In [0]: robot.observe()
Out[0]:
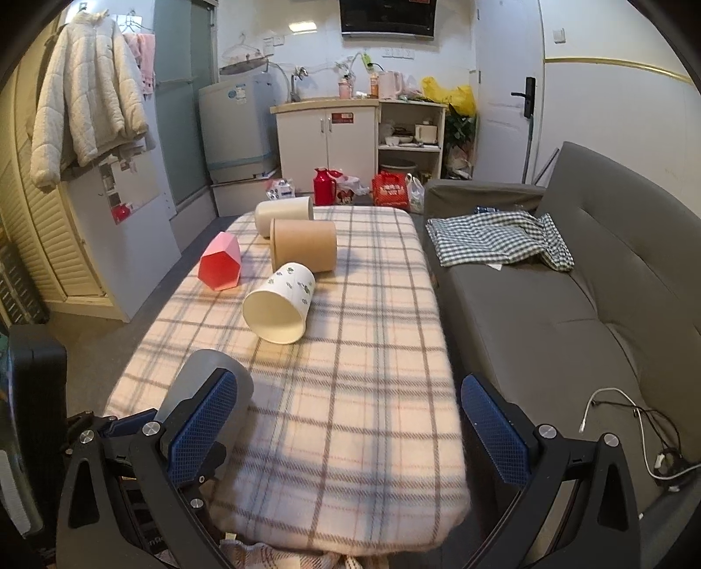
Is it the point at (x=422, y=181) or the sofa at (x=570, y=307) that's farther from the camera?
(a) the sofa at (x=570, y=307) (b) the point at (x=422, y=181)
b
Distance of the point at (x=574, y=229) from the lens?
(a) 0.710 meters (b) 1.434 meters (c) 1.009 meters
a
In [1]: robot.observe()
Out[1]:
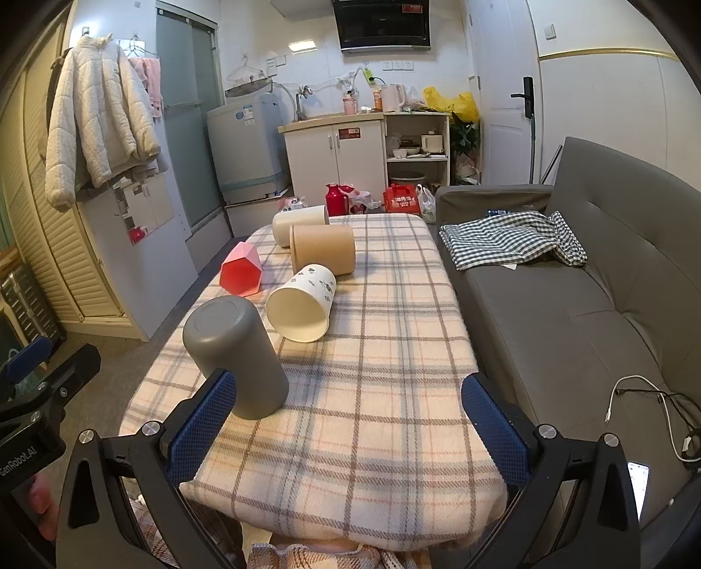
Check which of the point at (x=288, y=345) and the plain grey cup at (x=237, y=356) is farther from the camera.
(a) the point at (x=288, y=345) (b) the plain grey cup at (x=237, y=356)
a
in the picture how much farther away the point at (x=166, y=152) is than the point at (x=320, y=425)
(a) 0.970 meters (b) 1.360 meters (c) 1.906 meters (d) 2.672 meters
a
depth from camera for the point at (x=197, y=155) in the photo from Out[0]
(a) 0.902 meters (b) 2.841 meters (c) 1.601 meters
c
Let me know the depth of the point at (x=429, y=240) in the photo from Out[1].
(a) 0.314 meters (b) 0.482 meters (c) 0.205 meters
b
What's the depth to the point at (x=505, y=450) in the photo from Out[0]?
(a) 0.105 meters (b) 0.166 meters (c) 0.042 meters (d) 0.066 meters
d
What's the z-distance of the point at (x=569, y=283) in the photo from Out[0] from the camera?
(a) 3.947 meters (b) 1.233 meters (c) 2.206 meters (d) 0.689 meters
d
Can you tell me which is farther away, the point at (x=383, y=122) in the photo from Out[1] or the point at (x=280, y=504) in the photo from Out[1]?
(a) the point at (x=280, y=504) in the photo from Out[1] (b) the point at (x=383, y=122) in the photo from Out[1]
b
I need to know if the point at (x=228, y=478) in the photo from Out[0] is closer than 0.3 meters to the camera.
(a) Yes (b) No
a
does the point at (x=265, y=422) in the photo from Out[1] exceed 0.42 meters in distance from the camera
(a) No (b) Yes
a
